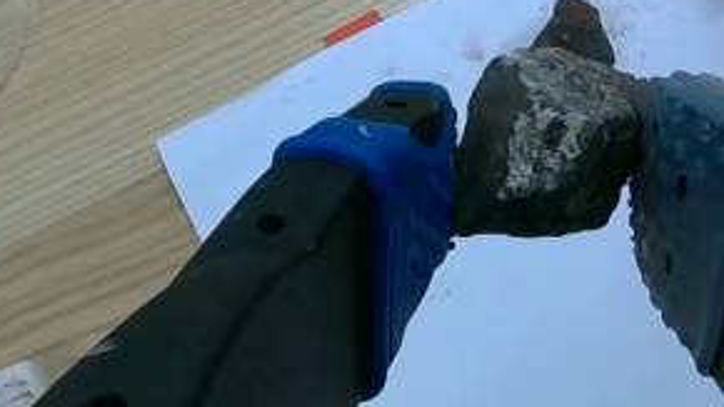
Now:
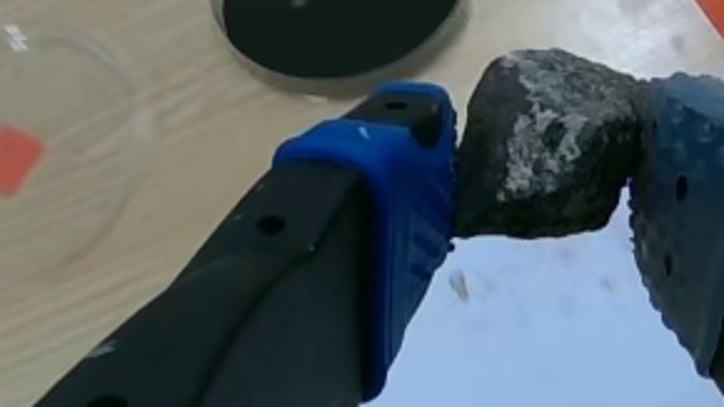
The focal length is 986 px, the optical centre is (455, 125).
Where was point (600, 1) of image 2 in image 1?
out of view
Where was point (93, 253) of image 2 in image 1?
out of view
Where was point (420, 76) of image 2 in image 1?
out of view
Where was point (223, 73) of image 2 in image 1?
out of view
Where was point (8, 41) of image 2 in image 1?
out of view
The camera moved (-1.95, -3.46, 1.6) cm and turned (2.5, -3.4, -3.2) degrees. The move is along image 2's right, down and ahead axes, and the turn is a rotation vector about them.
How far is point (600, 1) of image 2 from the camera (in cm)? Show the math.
Same point in image 1: out of view, so can't triangulate
Estimated depth ≈ 32.7 cm
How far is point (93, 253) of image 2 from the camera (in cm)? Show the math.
Same point in image 1: out of view, so can't triangulate
Estimated depth ≈ 29.9 cm
